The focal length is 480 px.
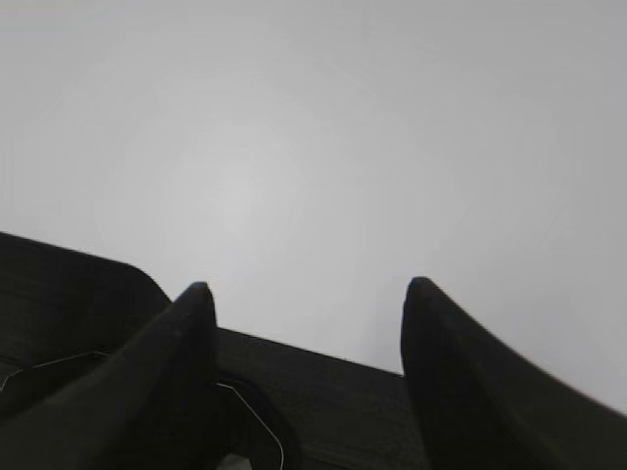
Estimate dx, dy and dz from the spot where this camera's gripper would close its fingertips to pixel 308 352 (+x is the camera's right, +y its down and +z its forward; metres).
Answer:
(-0.003, 0.059, 0.178)

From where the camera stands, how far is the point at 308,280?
305mm

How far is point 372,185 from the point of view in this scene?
0.32m

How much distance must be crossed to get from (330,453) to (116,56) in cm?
84.1

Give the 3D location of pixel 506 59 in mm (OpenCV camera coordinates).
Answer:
(137, -113, 348)

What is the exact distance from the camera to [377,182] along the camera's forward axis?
32.3cm

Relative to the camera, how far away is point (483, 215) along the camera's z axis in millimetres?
315

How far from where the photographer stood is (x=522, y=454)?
59 mm

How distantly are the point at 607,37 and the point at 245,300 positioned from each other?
12.52 inches

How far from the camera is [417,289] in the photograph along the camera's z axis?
0.11 meters

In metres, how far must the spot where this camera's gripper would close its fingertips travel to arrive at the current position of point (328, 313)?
0.18

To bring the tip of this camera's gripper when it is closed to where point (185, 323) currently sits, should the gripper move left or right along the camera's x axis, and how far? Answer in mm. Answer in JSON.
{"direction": "left", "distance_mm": 24}

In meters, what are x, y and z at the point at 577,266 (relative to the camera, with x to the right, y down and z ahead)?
(0.165, 0.032, 0.305)

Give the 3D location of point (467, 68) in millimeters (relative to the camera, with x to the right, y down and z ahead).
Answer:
(109, -107, 346)

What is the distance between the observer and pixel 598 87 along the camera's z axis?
1.115 feet

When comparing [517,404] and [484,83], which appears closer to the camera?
[517,404]

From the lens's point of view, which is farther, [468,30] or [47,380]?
[47,380]

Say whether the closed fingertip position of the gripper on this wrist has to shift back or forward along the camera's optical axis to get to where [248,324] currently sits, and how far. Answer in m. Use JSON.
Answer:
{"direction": "forward", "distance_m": 0.177}

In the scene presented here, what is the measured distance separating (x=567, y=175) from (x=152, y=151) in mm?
281

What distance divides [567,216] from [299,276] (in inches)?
7.02

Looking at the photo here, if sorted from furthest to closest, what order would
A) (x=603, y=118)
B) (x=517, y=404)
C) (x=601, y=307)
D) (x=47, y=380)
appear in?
(x=47, y=380)
(x=603, y=118)
(x=601, y=307)
(x=517, y=404)

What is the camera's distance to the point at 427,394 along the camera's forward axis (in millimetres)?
102

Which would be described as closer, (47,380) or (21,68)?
(21,68)

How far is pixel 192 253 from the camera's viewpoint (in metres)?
0.31

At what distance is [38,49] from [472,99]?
31.7 centimetres

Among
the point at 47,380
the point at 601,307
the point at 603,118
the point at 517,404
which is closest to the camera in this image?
the point at 517,404

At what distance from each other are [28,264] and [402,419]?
0.86 metres
